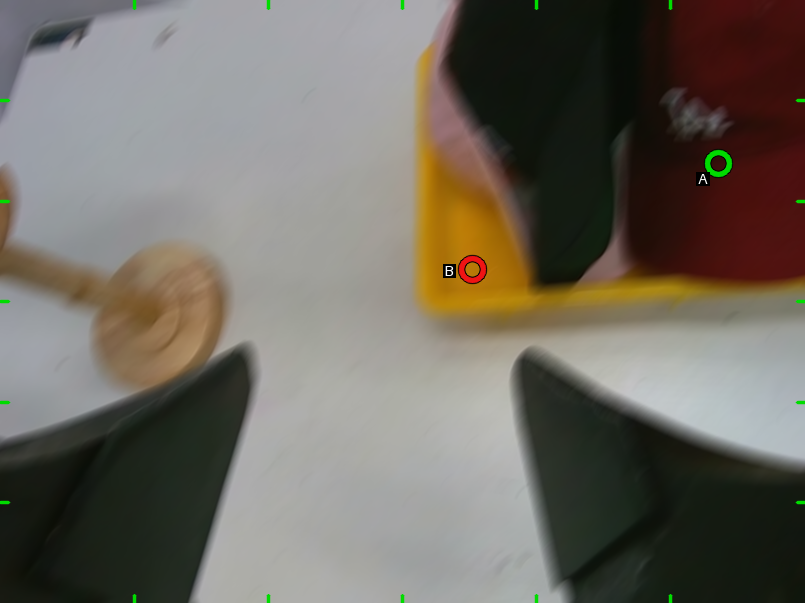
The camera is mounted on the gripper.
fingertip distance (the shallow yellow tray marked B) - 29.4 cm.
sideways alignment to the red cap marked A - Right by 20.3 cm.
